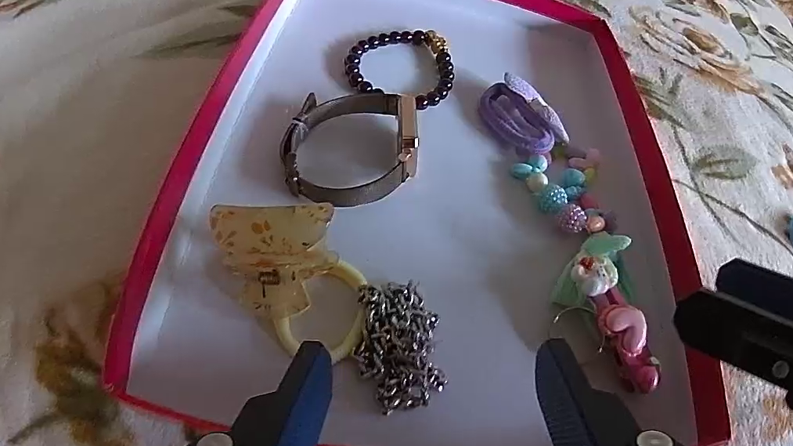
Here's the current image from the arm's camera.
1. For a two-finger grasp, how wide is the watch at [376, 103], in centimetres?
5.7
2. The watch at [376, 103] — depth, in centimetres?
21.8
